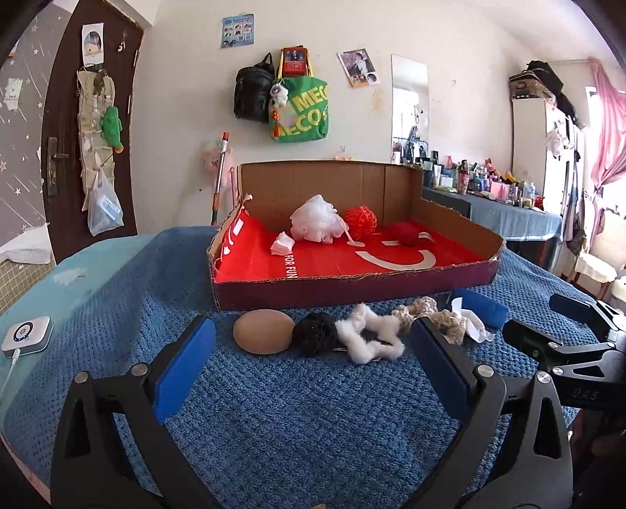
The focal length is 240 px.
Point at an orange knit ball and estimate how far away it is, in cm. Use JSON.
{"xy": [361, 221], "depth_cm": 40.9}
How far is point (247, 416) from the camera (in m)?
0.124
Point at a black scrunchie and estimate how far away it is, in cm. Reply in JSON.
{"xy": [315, 339], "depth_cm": 17.8}
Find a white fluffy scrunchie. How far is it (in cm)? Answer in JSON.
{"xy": [370, 339], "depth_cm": 19.6}
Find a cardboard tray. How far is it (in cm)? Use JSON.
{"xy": [352, 290], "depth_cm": 23.4}
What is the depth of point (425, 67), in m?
1.230
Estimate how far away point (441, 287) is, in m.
0.259
